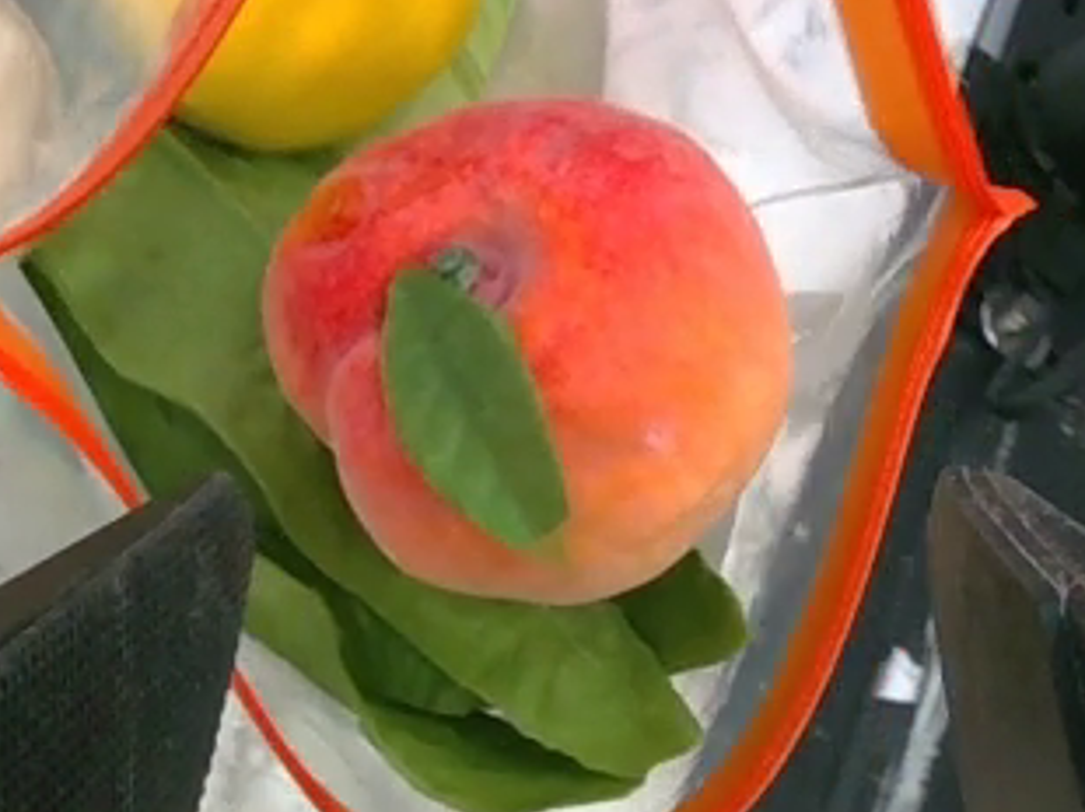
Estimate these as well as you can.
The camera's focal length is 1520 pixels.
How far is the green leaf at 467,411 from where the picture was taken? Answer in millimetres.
182 mm
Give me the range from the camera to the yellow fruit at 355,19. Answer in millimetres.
263 mm
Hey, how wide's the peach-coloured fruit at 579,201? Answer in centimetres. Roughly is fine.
6 cm
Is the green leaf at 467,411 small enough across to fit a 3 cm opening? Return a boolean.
True
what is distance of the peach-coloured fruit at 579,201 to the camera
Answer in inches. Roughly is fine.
8 in
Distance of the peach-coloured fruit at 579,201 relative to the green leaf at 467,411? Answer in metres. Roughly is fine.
0.03 m
